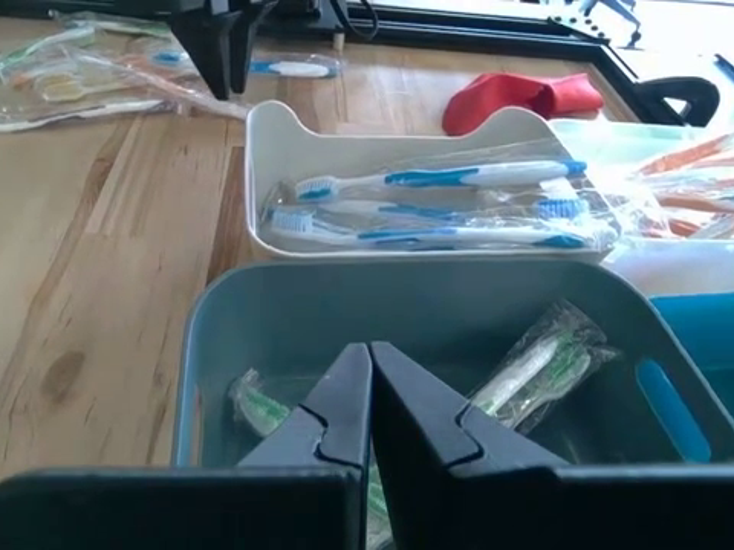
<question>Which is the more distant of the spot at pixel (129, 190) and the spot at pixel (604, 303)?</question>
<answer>The farther one is the spot at pixel (129, 190).</answer>
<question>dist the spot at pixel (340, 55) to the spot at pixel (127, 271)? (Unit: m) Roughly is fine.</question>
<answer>About 0.36 m, straight-line.</answer>
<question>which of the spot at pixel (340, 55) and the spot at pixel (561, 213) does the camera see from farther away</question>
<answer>The spot at pixel (340, 55) is deeper.</answer>
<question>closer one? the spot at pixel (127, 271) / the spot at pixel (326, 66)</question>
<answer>That's the spot at pixel (127, 271).</answer>
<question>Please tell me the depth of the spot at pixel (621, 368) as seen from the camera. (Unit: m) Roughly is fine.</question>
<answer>0.24 m from the camera.</answer>
